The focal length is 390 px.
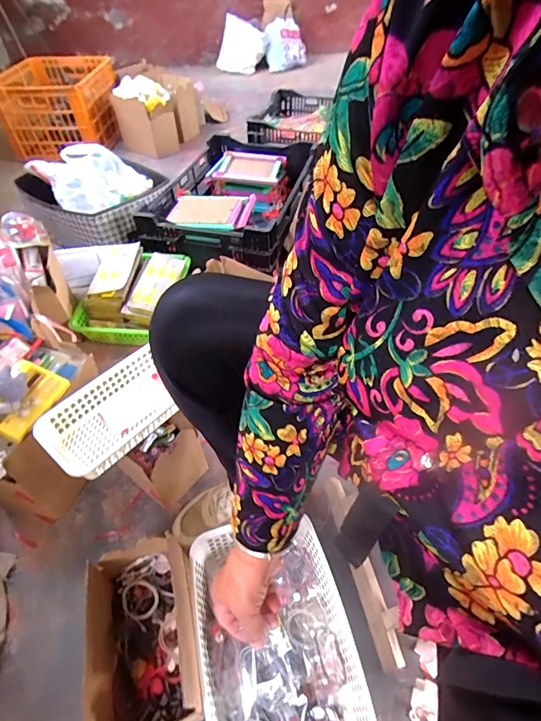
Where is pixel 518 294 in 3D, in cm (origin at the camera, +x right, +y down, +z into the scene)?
(10.5, -2.8, 16.7)

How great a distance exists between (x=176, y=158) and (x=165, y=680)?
1.899 m

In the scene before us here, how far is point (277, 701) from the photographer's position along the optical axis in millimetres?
499

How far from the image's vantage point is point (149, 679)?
51.1 centimetres

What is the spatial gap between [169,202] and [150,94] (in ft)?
2.739

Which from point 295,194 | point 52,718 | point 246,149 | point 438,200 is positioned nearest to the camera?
point 438,200

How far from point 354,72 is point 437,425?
0.188m

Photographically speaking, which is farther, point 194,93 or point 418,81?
point 194,93

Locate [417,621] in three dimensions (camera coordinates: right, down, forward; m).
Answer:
(0.122, 0.218, 0.329)

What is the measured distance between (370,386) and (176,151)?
1989 millimetres

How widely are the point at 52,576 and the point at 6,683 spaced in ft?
0.452

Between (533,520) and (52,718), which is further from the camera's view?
(52,718)

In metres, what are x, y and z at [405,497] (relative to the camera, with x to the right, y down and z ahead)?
(0.080, 0.081, 0.234)

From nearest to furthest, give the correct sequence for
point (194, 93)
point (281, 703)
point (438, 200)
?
point (438, 200), point (281, 703), point (194, 93)

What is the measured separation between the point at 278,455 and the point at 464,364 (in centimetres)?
20.5

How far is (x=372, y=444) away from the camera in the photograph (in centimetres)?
26.7

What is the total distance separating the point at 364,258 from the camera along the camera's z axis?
0.230m

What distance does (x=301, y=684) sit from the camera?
50.9 centimetres

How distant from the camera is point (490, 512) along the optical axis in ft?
0.633

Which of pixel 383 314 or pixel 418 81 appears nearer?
pixel 418 81

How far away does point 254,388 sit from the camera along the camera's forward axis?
0.357 meters

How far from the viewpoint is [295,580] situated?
0.614 metres

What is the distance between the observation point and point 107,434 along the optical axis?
2.027 feet
